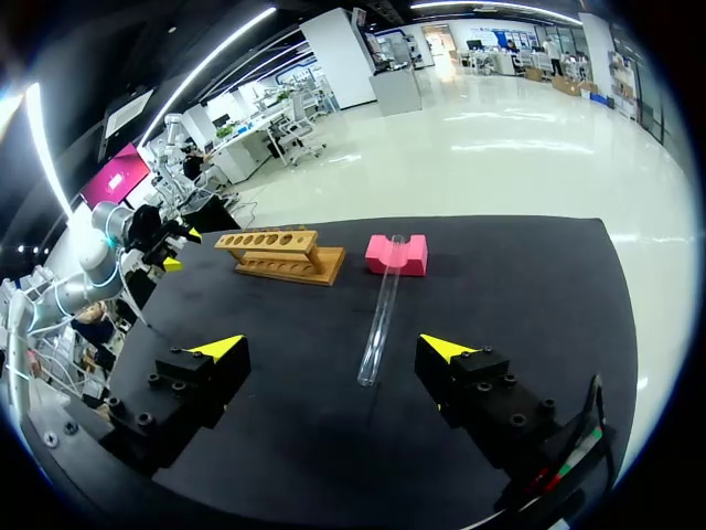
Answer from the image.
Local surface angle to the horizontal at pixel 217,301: 0 degrees
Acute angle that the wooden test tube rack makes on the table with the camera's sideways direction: 15 degrees
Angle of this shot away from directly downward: 44 degrees
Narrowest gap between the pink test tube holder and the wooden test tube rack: 55 mm
